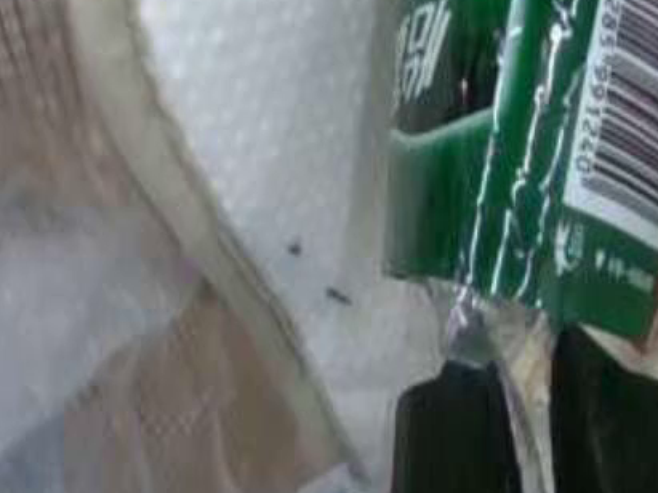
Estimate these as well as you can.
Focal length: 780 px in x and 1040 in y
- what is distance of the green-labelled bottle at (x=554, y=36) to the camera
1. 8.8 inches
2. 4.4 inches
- 2.
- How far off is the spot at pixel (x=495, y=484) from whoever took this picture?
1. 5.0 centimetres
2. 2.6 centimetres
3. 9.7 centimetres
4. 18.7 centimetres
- 3.
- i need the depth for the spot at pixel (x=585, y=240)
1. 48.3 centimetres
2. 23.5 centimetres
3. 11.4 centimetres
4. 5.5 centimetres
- 3.
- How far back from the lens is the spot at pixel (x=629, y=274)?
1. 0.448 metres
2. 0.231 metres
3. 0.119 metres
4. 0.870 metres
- 3.
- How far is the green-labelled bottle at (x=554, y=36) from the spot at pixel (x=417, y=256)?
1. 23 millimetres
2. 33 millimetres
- 2.
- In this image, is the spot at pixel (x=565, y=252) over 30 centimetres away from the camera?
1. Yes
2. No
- 2.
